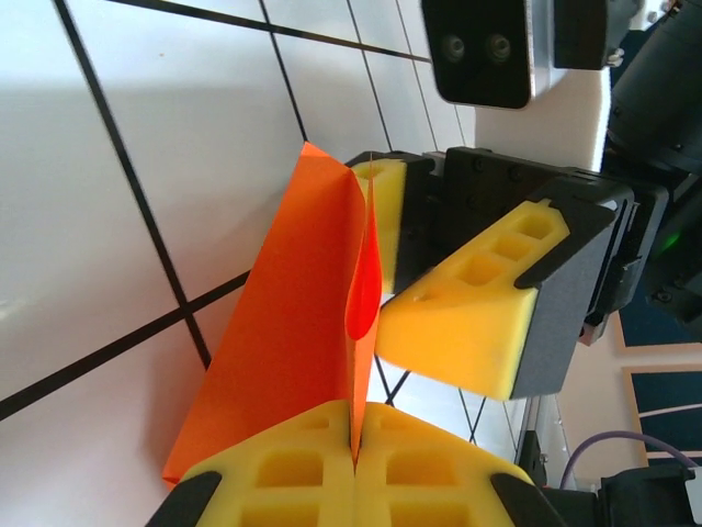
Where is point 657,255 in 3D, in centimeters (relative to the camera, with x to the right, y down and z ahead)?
(14.8, -0.5, 20.5)

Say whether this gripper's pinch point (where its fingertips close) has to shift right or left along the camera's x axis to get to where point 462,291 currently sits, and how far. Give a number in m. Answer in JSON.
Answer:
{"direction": "right", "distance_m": 0.027}

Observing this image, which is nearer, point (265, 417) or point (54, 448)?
point (54, 448)

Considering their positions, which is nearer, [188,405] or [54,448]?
[54,448]

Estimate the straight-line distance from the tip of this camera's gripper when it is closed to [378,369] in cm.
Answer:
14.5

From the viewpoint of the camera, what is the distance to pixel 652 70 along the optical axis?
0.177m

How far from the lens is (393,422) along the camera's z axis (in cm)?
7.9

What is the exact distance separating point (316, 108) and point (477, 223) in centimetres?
10.8

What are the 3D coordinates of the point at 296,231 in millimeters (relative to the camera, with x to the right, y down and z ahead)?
(-18, -12, 146)

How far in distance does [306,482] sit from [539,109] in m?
0.146

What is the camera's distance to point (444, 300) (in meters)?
0.109

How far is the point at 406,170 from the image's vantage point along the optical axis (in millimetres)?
168

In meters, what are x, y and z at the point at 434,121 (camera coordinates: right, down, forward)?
(0.078, -0.131, 0.392)

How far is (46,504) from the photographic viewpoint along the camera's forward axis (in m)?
0.100

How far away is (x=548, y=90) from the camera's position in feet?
0.494

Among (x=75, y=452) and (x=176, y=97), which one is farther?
(x=176, y=97)

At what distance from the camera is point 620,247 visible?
148 mm

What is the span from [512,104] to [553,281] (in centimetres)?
7.0

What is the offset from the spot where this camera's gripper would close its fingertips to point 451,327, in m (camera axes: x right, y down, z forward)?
(0.024, -0.019, 0.015)

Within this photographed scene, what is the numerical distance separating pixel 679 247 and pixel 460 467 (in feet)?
0.646

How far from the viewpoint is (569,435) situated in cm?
70.9

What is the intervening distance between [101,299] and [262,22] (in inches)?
5.83

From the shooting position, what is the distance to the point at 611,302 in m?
0.146

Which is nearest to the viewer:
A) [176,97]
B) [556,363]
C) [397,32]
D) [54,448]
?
[54,448]

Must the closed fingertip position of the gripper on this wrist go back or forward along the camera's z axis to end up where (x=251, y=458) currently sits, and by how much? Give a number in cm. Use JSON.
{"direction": "back", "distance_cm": 2.6}

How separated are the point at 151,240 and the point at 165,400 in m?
0.048

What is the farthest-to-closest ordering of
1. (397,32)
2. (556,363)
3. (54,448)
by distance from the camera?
(397,32)
(556,363)
(54,448)
